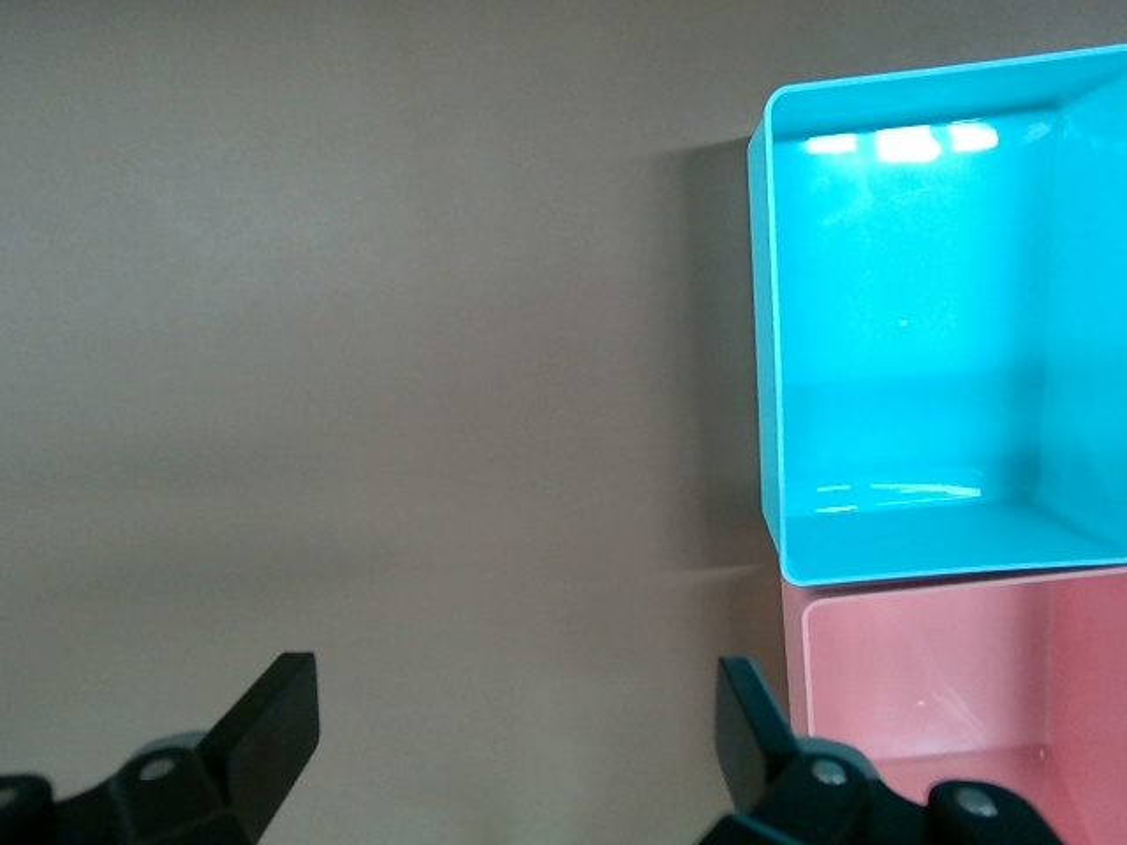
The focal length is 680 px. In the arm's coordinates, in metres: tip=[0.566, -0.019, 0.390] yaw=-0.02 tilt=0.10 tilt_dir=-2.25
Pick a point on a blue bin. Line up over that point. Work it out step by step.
Blue bin: pixel (770, 352)
Going straight down, the gripper lands at: (579, 404)
Error right in the picture ≈ 0.129 m
Error up in the picture ≈ 0.048 m
Picture right, in the arm's axes = (cos(yaw), sin(yaw)) = (cos(-0.02), sin(-0.02)) = (1.000, -0.020)
Picture up, in the arm's axes = (-sin(yaw), cos(yaw)) = (0.020, 1.000)
Move = error right × picture right + error up × picture up = 0.129 × (1.000, -0.020) + 0.048 × (0.020, 1.000) = (0.130, 0.045) m
New position = tip + move = (0.566, -0.019) + (0.130, 0.045) = (0.696, 0.026) m
Length of the move = √(0.130² + 0.045²) = 0.138 m
Lined up already (within 0.02 m)? 0.138 ≥ 0.02, so no
